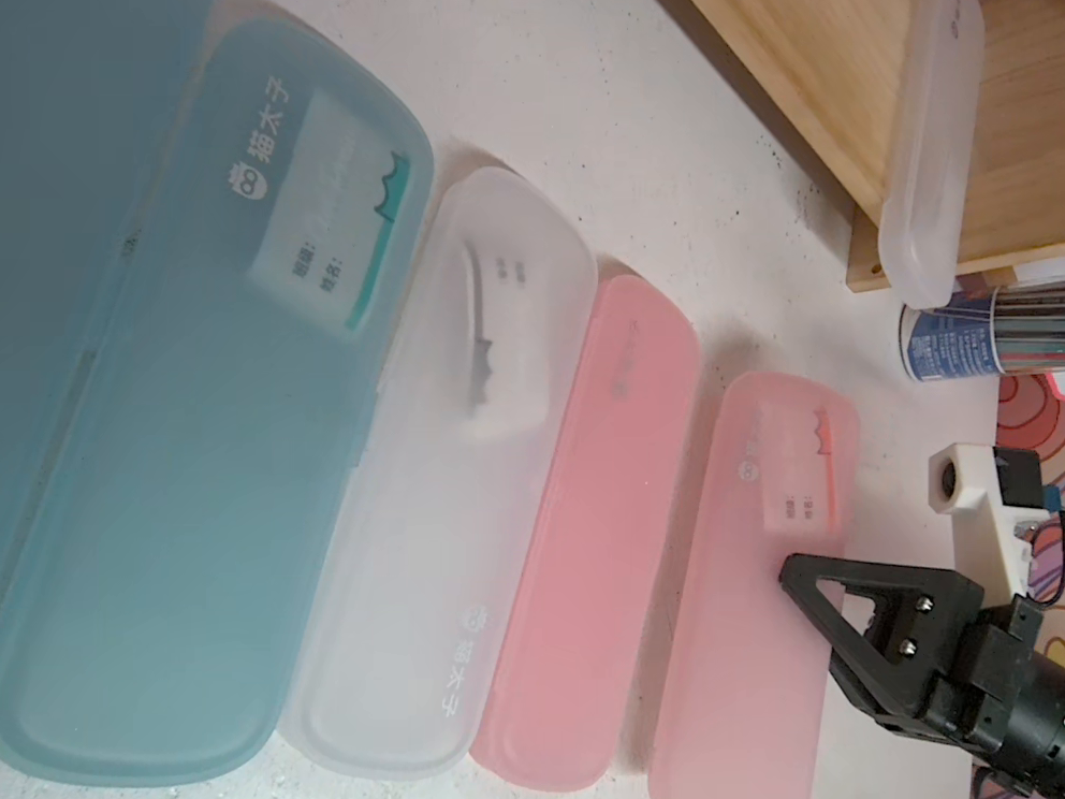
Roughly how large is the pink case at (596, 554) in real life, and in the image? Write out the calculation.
True span ≈ 21.6 cm
Opposite edges: (533, 788), (667, 298)
Apparent span = √((667 - 533)² + (788 - 298)²) = 508 px
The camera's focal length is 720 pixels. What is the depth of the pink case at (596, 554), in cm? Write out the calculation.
Distance from the camera = focal length · true span / apparent span = 720 · 21.6 / 508 = 30.6 cm
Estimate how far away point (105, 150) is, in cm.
18.9
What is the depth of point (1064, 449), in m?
0.78
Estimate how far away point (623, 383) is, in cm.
33.3
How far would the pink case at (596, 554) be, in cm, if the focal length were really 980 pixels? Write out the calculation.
Distance from the camera = focal length · true span / apparent span = 980 · 21.6 / 508 = 41.7 cm
